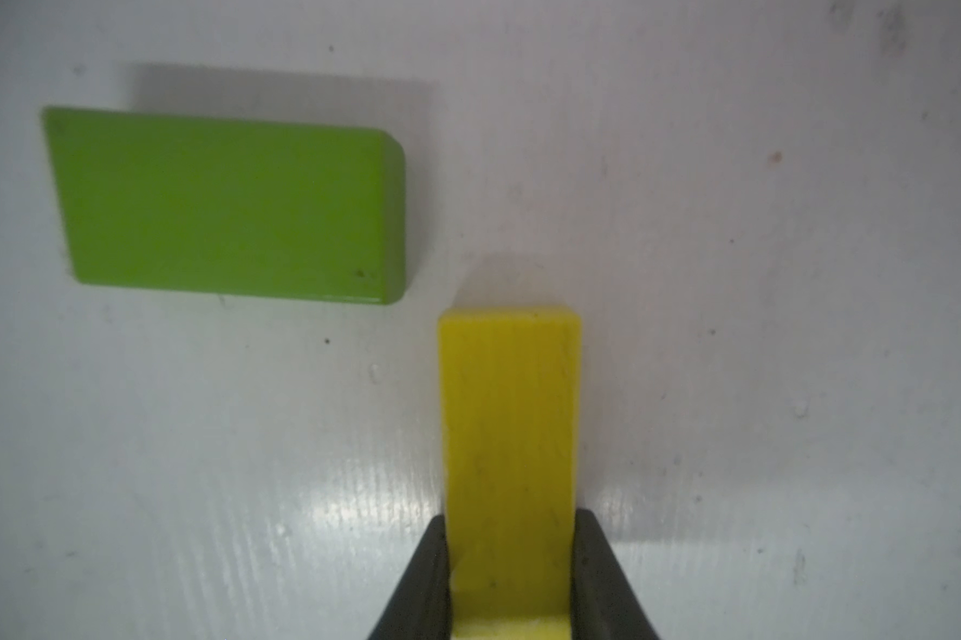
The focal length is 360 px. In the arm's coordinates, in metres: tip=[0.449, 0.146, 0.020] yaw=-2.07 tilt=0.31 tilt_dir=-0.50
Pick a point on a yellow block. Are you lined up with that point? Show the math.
Yellow block: at (509, 416)
Going straight down, the gripper lands at: (495, 533)
Offset right in the picture: about 0.002 m
Offset up in the picture: about 0.035 m
Picture right, in the arm's axes = (cos(yaw), sin(yaw)) = (cos(-2.07), sin(-2.07)) = (-0.479, -0.878)
Picture up, in the arm's axes = (-sin(yaw), cos(yaw)) = (0.878, -0.479)
Move = offset right * picture right + offset up * picture up = 0.002 * (-0.479, -0.878) + 0.035 * (0.878, -0.479) = (0.030, -0.019) m
New position = tip + move = (0.449, 0.146) + (0.030, -0.019) = (0.479, 0.127) m
Distance to move = sqrt(0.030^2 + (-0.019)^2) = 0.036 m
Lined up (within 0.02 m)? 0.036 >= 0.02, so no
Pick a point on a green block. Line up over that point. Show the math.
Green block: at (224, 208)
Going straight down, the gripper lands at: (495, 533)
Offset right in the picture: about -0.051 m
Offset up in the picture: about 0.073 m
Picture right, in the arm's axes = (cos(yaw), sin(yaw)) = (cos(-2.07), sin(-2.07)) = (-0.479, -0.878)
Picture up, in the arm's axes = (-sin(yaw), cos(yaw)) = (0.878, -0.479)
Move = offset right * picture right + offset up * picture up = -0.051 * (-0.479, -0.878) + 0.073 * (0.878, -0.479) = (0.089, 0.010) m
New position = tip + move = (0.449, 0.146) + (0.089, 0.010) = (0.538, 0.156) m
Distance to move = sqrt(0.089^2 + 0.010^2) = 0.090 m
Lined up to begin with (within 0.02 m)? 0.090 >= 0.02, so no
